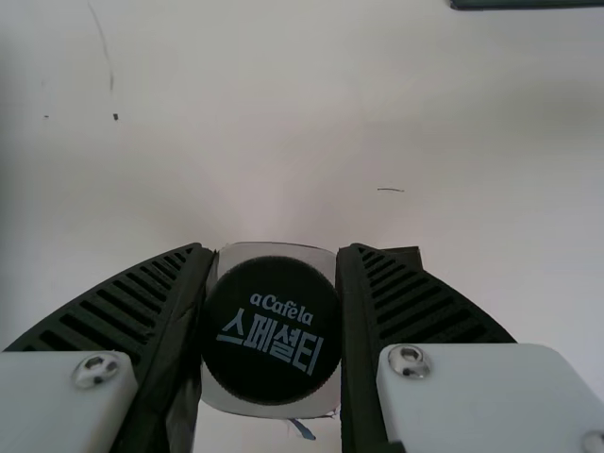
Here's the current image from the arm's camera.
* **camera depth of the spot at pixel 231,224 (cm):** 32.2
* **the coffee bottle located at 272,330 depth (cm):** 9.5
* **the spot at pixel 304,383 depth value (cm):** 9.4
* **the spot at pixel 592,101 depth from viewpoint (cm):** 40.3
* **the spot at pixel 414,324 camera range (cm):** 8.4
